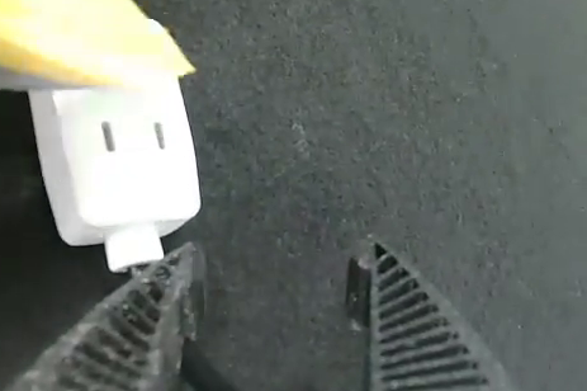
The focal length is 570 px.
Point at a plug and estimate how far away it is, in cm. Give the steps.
Position in the image: (114, 145)
Edges: (46, 186), (195, 160)
Size in pixels = sqrt((195 - 46)^2 + (186 - 160)^2) = 151 px
True size: about 3.2 cm
Depth = focal length * true size / size in pixels = 570 * 3.2 / 151 = 12.1 cm
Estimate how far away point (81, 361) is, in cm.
9.1
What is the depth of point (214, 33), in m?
0.17
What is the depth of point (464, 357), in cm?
9.1
